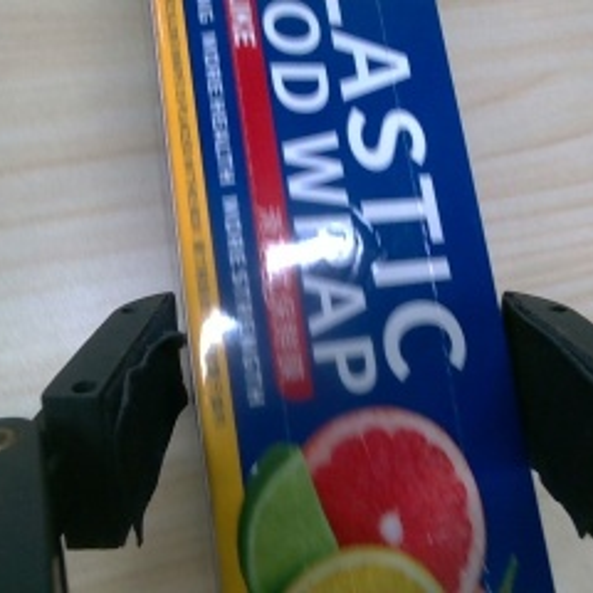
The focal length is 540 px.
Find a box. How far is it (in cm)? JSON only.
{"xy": [371, 490], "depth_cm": 8.1}
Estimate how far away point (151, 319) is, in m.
0.089
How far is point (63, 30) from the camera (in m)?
0.137
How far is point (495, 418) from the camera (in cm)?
8.7
